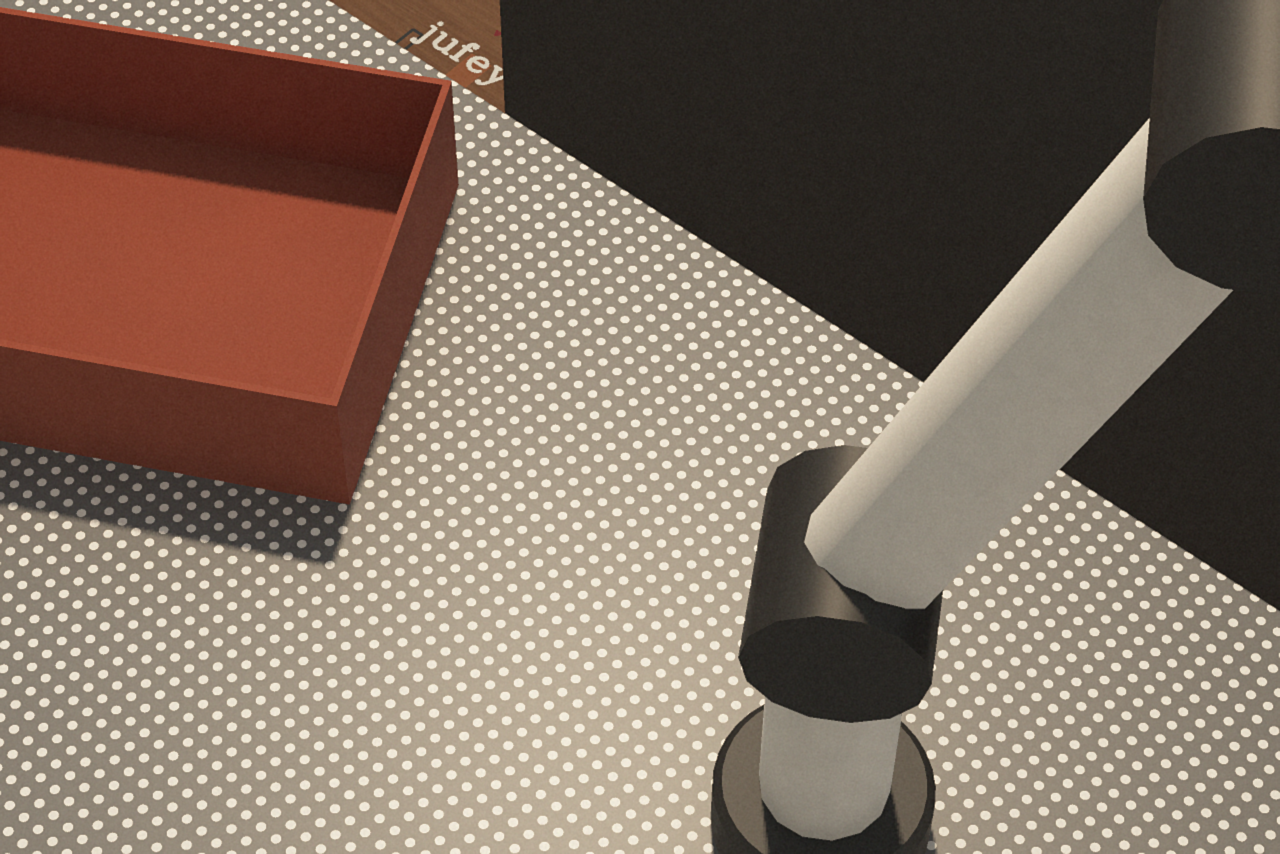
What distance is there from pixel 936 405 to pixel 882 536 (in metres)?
0.064

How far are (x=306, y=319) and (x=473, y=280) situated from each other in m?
0.085

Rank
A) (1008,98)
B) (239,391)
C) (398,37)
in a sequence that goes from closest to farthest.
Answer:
(239,391), (1008,98), (398,37)

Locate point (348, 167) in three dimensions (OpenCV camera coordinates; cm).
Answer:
(-14.8, -13.2, 144.7)

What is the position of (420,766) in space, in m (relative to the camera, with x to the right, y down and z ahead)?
(-0.096, 0.148, 1.242)

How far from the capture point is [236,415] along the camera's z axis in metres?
1.287

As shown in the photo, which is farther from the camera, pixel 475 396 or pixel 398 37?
pixel 398 37

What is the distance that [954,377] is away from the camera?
95.7 cm

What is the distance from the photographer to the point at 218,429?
4.264ft

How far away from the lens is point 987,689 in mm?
1267

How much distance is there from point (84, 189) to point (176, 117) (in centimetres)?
5.9

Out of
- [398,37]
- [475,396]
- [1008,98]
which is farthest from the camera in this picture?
[398,37]

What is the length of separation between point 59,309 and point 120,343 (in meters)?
0.038

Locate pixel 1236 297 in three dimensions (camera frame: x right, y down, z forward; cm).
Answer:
(36.7, -8.0, 175.0)

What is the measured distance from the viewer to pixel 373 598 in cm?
129.5

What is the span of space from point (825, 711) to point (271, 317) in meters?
0.430

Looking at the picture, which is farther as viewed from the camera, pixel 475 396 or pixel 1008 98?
pixel 1008 98

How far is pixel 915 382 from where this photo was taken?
1371 mm

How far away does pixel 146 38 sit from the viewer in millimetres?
1402

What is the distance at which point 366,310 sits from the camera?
51.09 inches

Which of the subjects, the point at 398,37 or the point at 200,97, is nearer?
the point at 200,97

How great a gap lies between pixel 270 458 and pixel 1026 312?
1.620 feet

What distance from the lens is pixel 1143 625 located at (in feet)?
4.226
